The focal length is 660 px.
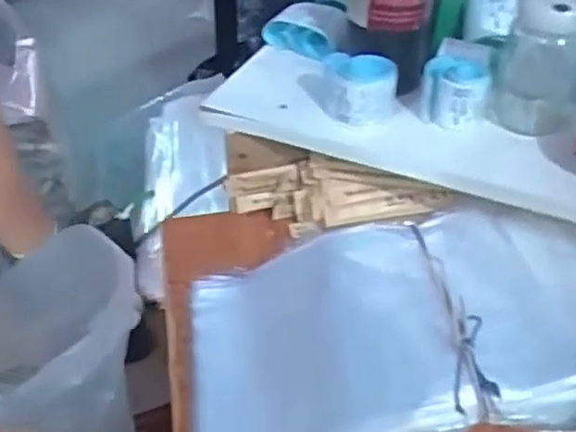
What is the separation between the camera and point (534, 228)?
0.60 m

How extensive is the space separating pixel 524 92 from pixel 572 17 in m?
0.10

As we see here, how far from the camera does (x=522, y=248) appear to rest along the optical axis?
1.956 ft

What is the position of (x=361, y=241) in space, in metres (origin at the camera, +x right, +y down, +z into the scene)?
(0.068, 0.023, 0.601)

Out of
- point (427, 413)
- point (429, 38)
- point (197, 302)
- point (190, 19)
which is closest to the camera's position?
point (427, 413)

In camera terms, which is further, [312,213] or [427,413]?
[312,213]

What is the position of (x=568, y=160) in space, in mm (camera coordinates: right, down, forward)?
(260, -51, 599)

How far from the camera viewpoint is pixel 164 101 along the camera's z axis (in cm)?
121.2

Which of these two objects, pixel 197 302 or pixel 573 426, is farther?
pixel 197 302

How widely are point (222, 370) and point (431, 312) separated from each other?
0.605 feet

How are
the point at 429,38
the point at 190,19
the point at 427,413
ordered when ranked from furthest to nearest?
the point at 190,19 > the point at 429,38 > the point at 427,413

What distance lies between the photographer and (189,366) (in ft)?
1.91

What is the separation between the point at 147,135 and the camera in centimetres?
124.7

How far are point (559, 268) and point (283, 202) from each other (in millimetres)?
280

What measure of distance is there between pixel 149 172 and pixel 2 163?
46.2cm

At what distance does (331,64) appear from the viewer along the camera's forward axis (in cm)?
63.9

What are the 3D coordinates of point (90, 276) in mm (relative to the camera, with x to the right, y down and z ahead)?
(-162, 49, 550)

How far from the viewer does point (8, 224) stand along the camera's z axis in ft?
2.61

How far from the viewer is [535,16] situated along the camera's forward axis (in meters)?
0.55

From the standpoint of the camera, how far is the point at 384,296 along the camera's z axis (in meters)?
0.57

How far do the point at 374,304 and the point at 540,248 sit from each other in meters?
0.16

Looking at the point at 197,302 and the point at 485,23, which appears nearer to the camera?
the point at 197,302

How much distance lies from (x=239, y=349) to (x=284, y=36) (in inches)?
14.14
